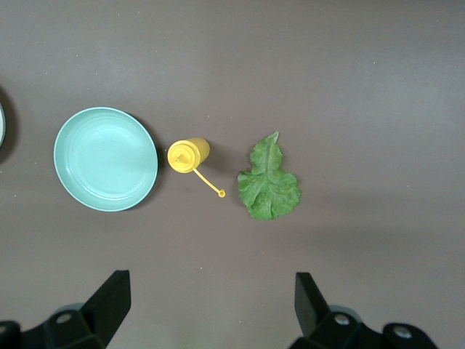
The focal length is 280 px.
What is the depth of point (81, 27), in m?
0.509
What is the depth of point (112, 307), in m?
0.127
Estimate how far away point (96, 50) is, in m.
0.515
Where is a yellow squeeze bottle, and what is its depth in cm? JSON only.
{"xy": [186, 153], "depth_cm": 39.4}
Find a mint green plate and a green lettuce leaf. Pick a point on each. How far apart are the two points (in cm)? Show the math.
Mint green plate: pixel (105, 160), depth ≈ 54.7 cm
Green lettuce leaf: pixel (269, 189), depth ≈ 54.6 cm
Difference across the image ≈ 32.3 cm
Depth difference = 54.7 - 54.6 = 0.1 cm
Total distance = √(difference across the image² + depth difference²) = √(32.3² + 0.1²) = 32.3 cm
